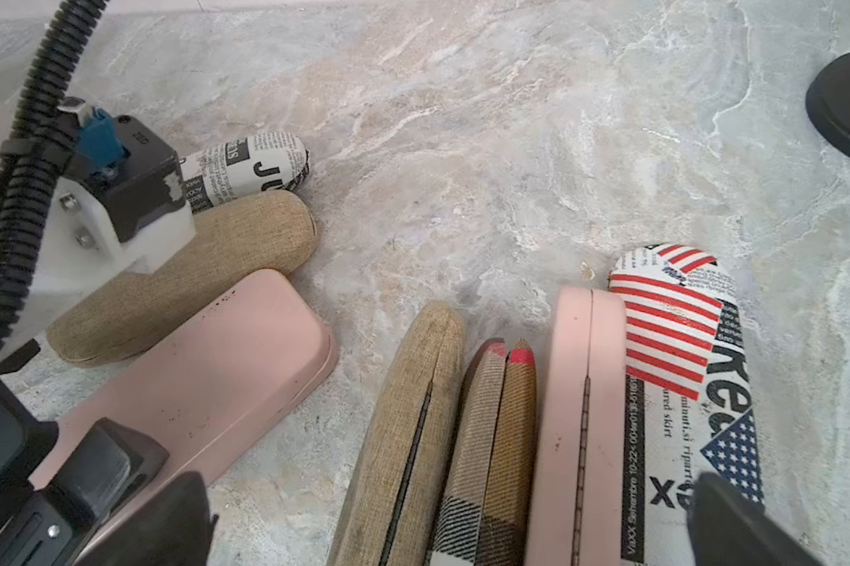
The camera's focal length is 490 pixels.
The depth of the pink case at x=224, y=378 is 256 mm.
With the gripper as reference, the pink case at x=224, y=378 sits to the left.
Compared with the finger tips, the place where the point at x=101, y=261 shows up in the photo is higher.
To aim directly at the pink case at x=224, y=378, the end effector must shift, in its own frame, down.
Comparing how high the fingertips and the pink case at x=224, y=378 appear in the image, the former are lower.
